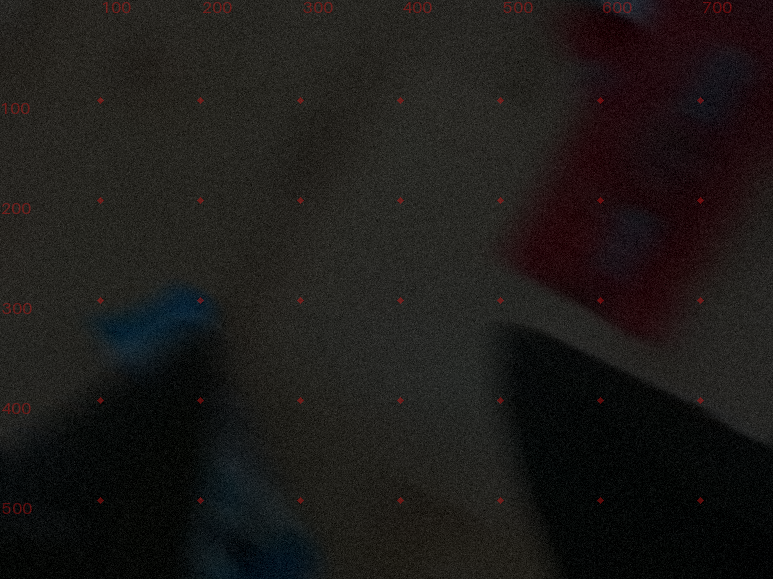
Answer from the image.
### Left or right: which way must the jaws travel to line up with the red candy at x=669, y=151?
Right.

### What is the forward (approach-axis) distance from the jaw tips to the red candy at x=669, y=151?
About 132 mm.

